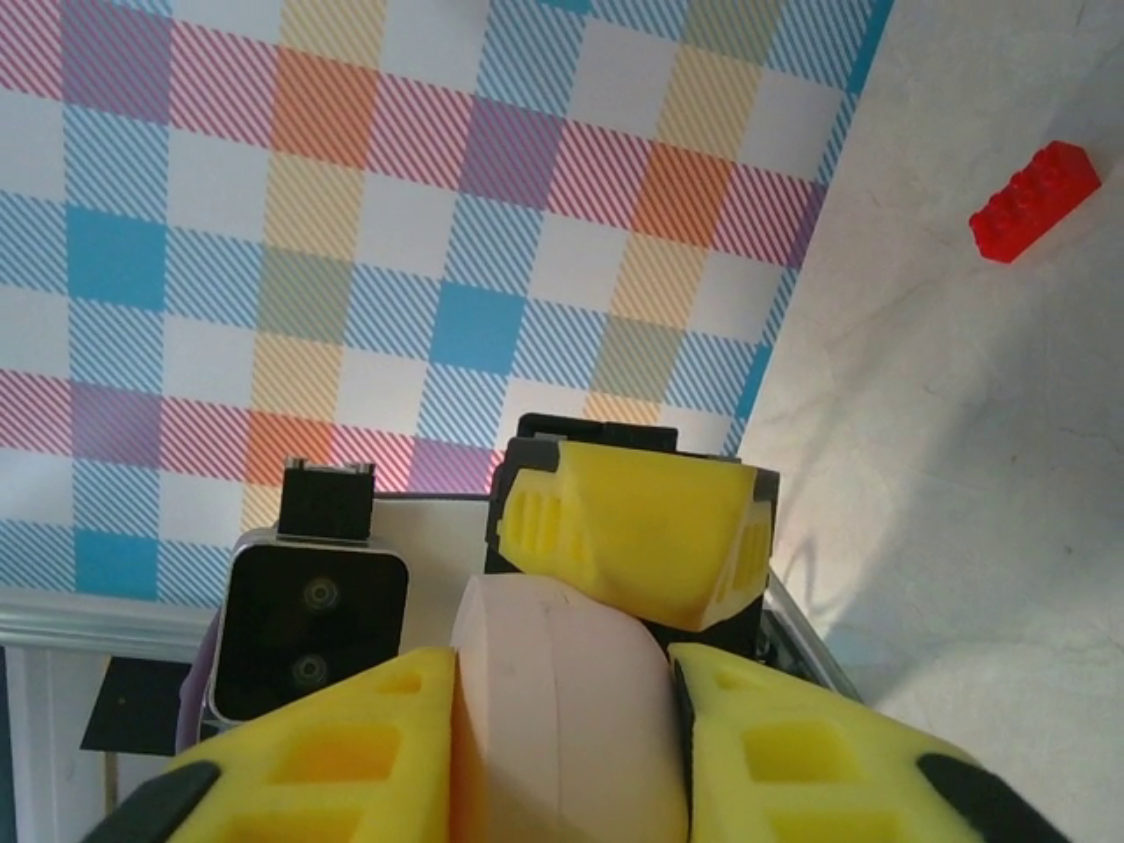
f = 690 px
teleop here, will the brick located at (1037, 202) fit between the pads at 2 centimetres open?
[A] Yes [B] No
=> B
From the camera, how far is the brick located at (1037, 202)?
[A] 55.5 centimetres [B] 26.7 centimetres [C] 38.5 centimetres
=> C
